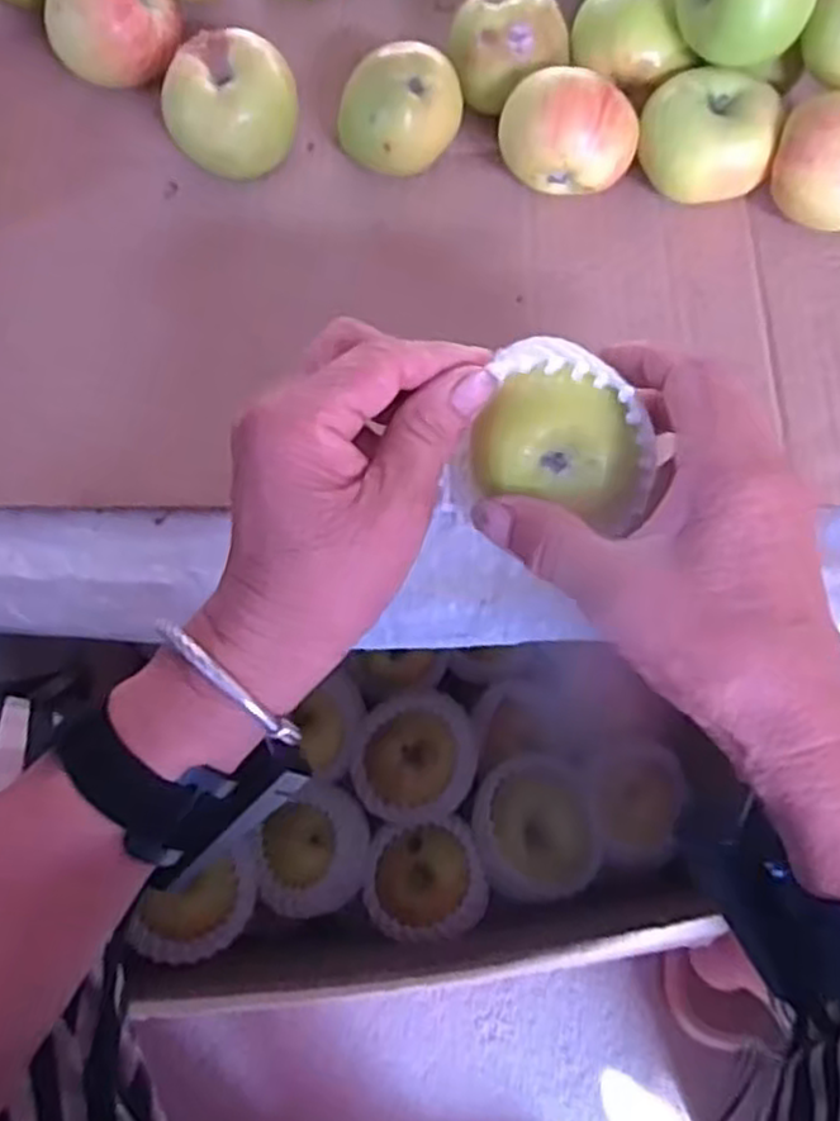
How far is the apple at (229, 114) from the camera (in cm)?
46.2
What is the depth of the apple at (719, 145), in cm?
44.9
